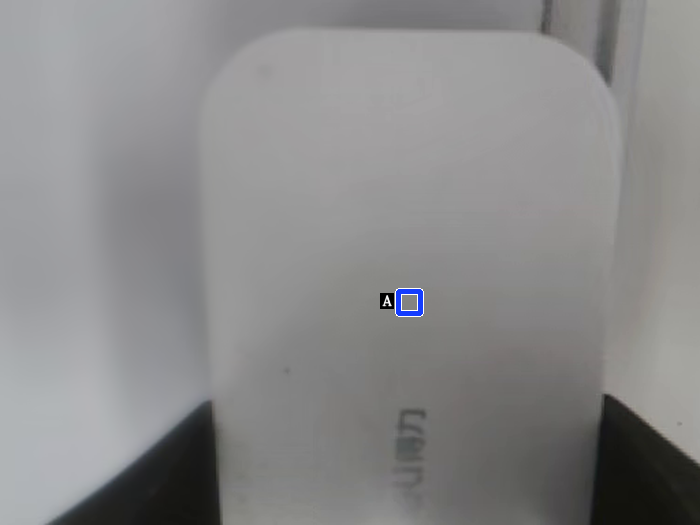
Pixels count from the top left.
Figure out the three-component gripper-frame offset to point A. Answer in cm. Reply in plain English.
To land the fingertips on point A, translate the gripper 0.0 centimetres to the right, 3.3 centimetres up and 1.2 centimetres back.
